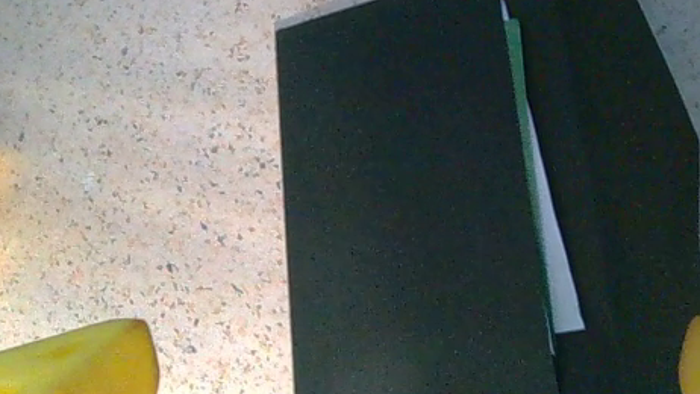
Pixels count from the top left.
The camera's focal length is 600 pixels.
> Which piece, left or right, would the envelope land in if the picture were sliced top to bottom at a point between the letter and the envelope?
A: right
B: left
B
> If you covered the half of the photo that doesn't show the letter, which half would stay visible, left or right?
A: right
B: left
A
